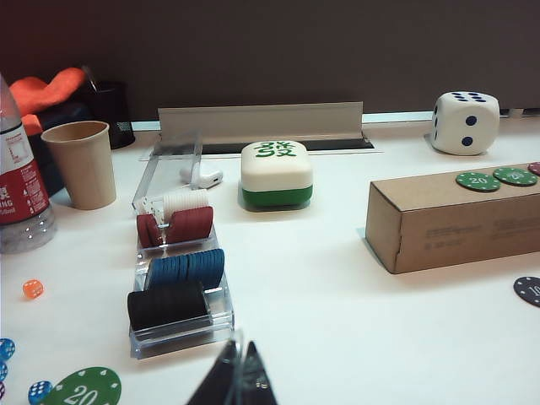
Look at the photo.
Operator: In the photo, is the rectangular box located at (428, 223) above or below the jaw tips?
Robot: Above
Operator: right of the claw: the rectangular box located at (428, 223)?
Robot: Yes
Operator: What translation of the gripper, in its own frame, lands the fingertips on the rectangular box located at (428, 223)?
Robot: 13.9 cm right / 9.9 cm down / 22.3 cm forward
